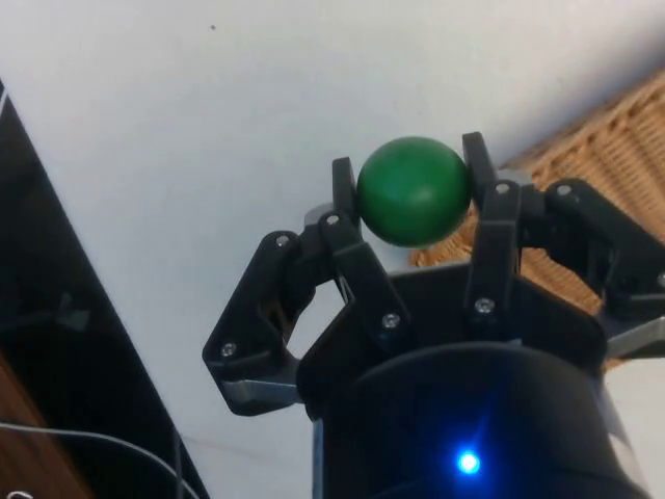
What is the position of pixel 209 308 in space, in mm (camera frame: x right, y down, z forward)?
(-115, 44, 583)

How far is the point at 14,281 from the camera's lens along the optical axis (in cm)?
154.7

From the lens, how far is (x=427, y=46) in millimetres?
412

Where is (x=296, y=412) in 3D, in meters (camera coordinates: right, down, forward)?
(-0.039, 0.158, 0.658)

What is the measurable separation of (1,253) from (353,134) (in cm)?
129.4

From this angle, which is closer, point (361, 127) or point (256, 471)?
point (361, 127)

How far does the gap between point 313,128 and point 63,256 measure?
45.91 inches

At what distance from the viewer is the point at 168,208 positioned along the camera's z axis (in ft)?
1.702

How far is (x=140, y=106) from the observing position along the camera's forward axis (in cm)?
46.6

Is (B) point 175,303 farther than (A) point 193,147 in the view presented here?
Yes

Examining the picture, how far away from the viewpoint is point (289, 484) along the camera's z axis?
74.3cm

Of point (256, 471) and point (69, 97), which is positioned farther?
point (256, 471)

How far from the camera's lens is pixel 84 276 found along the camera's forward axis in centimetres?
147.8

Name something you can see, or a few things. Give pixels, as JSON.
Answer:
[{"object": "ball", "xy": [411, 190]}]

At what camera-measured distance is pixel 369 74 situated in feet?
1.405

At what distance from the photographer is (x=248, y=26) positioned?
420mm

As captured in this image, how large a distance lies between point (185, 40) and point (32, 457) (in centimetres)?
64.3

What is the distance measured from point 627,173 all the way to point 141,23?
0.344 m
